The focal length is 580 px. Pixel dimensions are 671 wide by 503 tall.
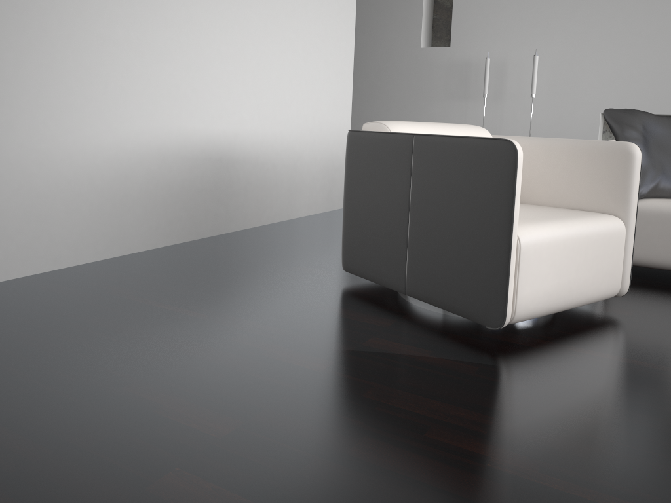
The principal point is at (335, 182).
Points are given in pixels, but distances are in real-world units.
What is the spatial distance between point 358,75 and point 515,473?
5.33m

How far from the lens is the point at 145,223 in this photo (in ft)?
9.60

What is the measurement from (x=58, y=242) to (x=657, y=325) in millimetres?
2426

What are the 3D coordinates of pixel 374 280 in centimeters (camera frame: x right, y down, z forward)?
(16, 40, 233)

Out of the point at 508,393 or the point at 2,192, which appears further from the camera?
the point at 2,192

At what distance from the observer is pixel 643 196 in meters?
2.76

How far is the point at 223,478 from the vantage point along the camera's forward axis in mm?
1104

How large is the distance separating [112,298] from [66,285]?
275 millimetres

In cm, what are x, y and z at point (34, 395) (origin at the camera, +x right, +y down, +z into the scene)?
(-73, 52, 139)

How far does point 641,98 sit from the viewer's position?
4.87m

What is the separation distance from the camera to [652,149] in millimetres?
2879

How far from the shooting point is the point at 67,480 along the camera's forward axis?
1.08 m

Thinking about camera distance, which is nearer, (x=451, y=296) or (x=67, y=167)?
(x=451, y=296)

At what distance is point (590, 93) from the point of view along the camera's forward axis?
507 centimetres

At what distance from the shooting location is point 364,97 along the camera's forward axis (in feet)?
20.3

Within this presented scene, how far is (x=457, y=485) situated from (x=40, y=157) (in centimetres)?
207

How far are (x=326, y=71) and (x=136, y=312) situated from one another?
269cm

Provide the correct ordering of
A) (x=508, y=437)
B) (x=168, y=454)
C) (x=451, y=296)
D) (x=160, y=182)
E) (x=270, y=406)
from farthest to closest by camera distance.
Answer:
(x=160, y=182) → (x=451, y=296) → (x=270, y=406) → (x=508, y=437) → (x=168, y=454)

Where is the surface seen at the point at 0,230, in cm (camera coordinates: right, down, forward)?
(-133, 19, 229)

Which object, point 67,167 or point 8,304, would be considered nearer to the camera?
point 8,304

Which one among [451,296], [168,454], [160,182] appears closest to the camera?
[168,454]

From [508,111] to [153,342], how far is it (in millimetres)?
4438

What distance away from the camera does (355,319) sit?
2.03 metres
